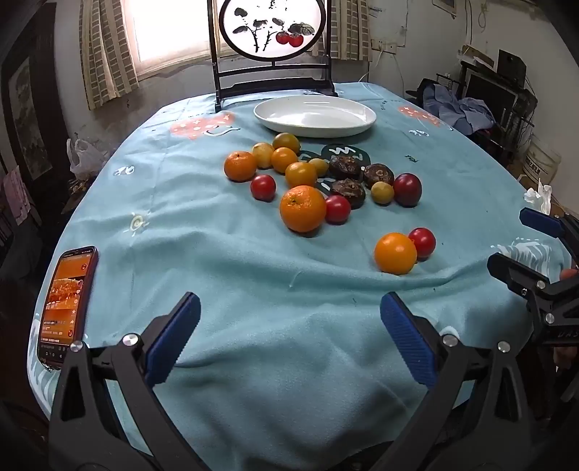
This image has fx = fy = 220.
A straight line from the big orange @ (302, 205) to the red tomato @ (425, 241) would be 4.8 inches long.
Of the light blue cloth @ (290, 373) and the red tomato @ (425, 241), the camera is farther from the red tomato.
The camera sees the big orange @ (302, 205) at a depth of 7.9 inches.
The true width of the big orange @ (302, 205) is 1.7 inches.
